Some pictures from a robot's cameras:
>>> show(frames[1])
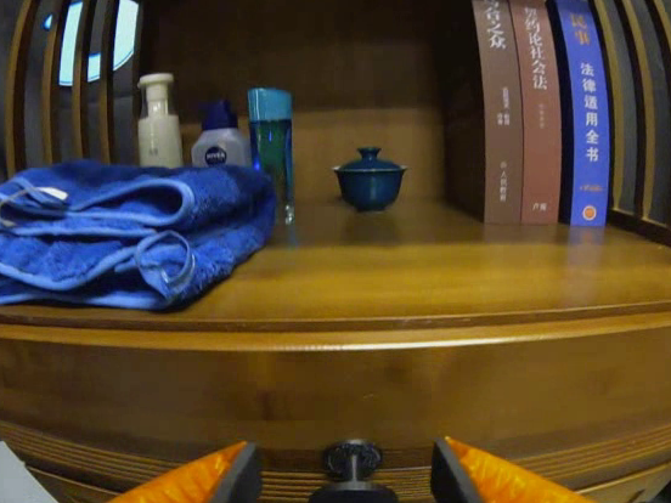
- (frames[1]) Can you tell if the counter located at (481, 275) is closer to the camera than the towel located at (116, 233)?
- No
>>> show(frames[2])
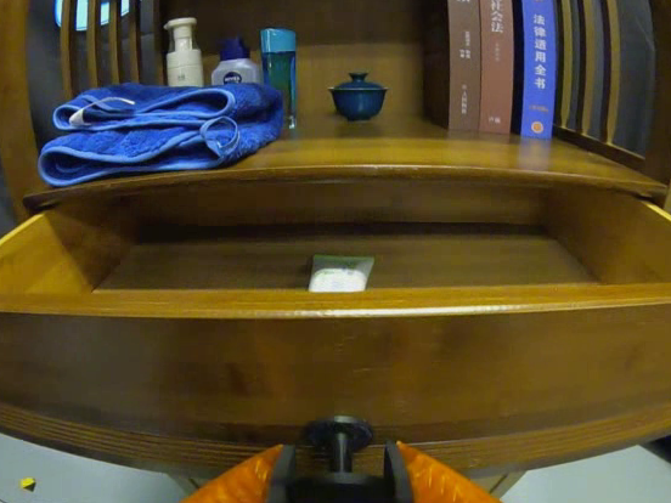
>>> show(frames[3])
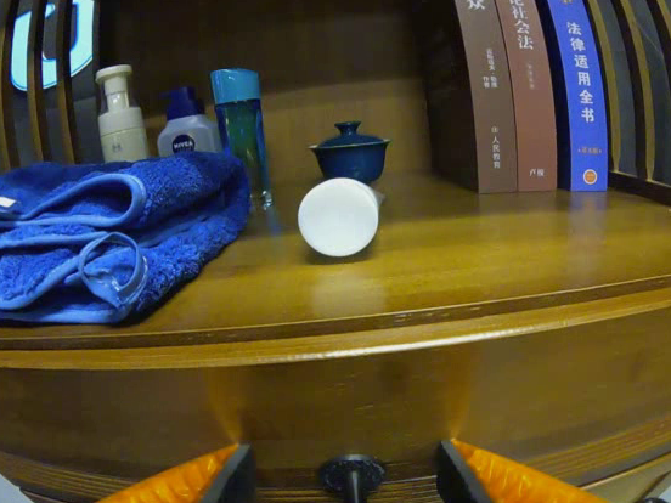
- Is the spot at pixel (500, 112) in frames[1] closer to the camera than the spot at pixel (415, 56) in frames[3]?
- Yes
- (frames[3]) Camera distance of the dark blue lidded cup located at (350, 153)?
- 33.5 cm
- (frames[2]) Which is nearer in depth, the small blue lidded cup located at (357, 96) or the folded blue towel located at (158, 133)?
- The folded blue towel
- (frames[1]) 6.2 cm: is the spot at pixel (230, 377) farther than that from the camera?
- Yes
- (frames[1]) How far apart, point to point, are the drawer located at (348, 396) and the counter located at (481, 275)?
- 10.3 cm
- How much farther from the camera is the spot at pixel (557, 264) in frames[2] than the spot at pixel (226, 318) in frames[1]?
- 18.9 cm
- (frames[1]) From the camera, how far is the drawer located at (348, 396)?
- 14.7 cm
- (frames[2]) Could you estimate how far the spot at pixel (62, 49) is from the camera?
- 27.3 cm
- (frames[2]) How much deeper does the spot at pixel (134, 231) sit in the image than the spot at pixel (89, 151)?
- 16.6 cm
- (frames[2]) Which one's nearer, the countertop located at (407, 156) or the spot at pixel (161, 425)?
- The spot at pixel (161, 425)
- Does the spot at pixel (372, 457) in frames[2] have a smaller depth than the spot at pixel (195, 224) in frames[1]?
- Yes
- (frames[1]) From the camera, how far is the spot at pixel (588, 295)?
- 16.4 cm
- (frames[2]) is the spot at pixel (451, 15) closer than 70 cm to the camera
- Yes
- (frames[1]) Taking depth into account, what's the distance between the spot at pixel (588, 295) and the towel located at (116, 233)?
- 23.2 cm
